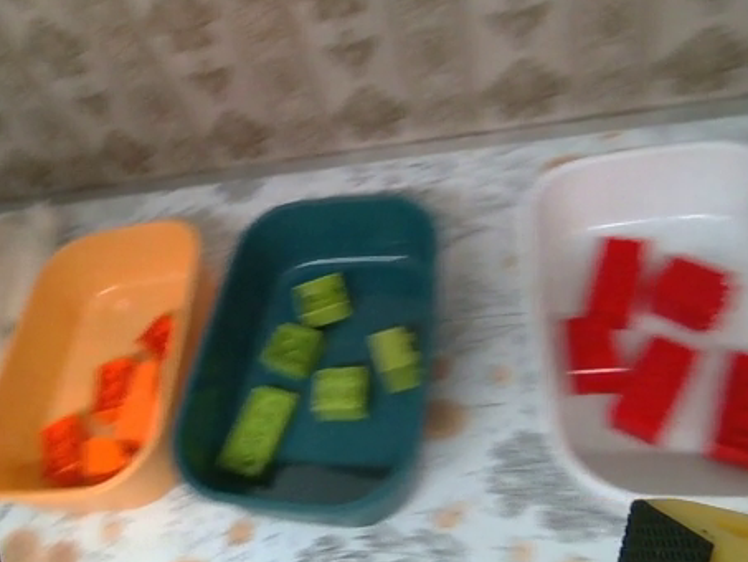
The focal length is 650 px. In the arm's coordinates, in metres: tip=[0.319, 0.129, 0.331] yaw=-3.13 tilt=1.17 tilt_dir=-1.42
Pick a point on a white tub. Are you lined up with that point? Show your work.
White tub: pixel (694, 166)
Spot straight below the gripper: below the image
Error right in the image ≈ 0.197 m
Error up in the image ≈ 0.310 m
Image right, in the arm's axes = (cos(yaw), sin(yaw)) = (cos(-3.13), sin(-3.13)) = (-1.000, -0.012)
Image up, in the arm's axes = (-sin(yaw), cos(yaw)) = (0.012, -1.000)
Move = error right × image right + error up × image up = 0.197 × (-1.000, -0.012) + 0.310 × (0.012, -1.000) = (-0.193, -0.312) m
Target = tip + move = (0.319, 0.129) + (-0.193, -0.312) = (0.126, -0.183) m
Length of the move = √((-0.193)² + (-0.312)²) = 0.367 m
Lined up (within 0.02 m)? 0.367 ≥ 0.02, so no
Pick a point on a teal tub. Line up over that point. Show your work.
Teal tub: pixel (347, 219)
Spot straight below the gripper: below the image
Error right in the image ≈ -0.047 m
Error up in the image ≈ 0.344 m
Image right, in the arm's axes = (cos(yaw), sin(yaw)) = (cos(-3.13), sin(-3.13)) = (-1.000, -0.012)
Image up, in the arm's axes = (-sin(yaw), cos(yaw)) = (0.012, -1.000)
Move = error right × image right + error up × image up = -0.047 × (-1.000, -0.012) + 0.344 × (0.012, -1.000) = (0.051, -0.343) m
Target = tip + move = (0.319, 0.129) + (0.051, -0.343) = (0.370, -0.214) m
Length of the move = √(0.051² + (-0.343)²) = 0.347 m
Lined up before the move (within 0.02 m)? 0.347 ≥ 0.02, so no
